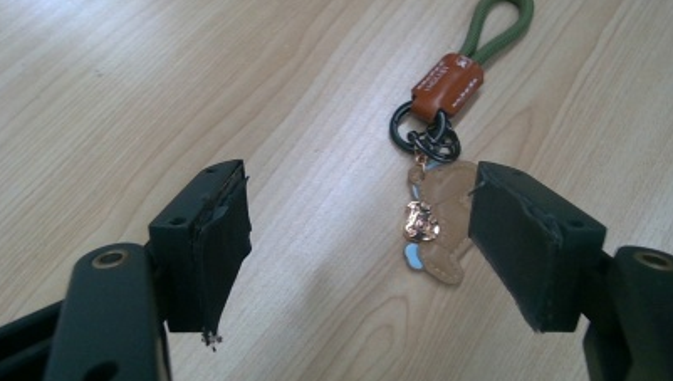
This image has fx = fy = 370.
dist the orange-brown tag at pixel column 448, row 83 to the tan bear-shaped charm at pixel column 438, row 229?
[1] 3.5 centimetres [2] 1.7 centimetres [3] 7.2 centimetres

[3]

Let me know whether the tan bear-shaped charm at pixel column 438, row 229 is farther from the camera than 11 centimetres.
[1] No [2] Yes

[2]

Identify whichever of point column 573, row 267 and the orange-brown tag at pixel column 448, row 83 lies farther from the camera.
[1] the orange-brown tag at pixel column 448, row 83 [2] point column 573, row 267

[1]

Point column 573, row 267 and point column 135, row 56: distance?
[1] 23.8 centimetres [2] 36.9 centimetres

[1]

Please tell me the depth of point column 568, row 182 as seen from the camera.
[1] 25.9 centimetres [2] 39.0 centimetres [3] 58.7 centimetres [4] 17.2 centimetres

[4]

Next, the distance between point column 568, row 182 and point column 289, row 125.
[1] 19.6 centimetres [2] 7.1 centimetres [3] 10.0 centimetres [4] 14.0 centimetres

[4]

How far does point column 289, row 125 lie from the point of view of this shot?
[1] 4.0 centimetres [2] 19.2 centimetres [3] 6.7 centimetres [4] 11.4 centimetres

[2]

